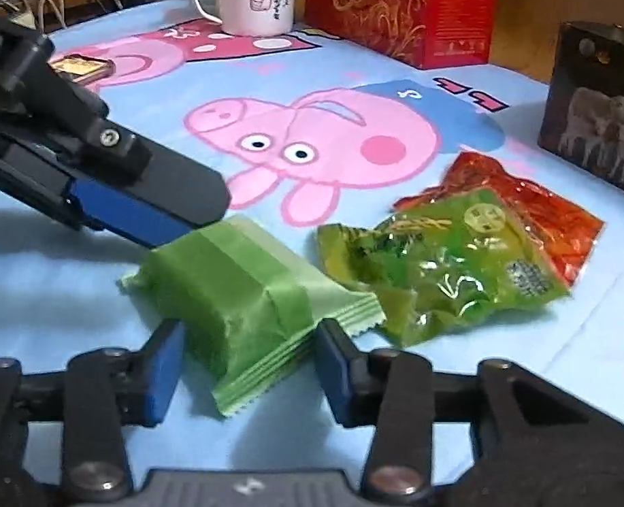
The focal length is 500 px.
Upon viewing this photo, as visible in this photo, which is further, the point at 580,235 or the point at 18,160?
the point at 580,235

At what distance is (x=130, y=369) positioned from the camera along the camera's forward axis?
0.312 ft

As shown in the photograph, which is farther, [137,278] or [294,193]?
[294,193]

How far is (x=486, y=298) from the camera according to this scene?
0.17m

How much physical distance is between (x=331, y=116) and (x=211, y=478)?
28.9 centimetres

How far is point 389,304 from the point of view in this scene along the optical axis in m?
0.17

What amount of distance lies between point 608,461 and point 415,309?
115mm

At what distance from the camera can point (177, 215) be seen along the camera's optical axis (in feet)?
0.47

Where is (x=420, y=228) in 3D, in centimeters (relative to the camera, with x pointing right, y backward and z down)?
(4.3, -19.9, -1.0)

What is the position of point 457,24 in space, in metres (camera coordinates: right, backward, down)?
(0.141, -0.426, -0.208)

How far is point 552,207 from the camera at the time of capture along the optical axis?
0.23m

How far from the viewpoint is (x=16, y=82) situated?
0.10m

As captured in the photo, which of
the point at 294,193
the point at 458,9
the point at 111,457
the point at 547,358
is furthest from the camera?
the point at 458,9

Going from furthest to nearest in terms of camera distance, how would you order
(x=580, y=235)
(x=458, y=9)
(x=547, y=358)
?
(x=458, y=9) > (x=580, y=235) > (x=547, y=358)

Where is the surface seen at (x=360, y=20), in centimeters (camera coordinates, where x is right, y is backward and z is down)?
(5.5, -48.0, -23.5)

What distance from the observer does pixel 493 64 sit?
0.49 m

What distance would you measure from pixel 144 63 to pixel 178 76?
0.06 metres

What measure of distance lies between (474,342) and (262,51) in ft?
1.21

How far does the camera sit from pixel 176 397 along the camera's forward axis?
14.0 centimetres

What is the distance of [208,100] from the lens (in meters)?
0.34

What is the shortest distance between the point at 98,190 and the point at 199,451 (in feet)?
0.35

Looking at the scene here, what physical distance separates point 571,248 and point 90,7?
80.5 cm

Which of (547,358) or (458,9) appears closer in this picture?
(547,358)
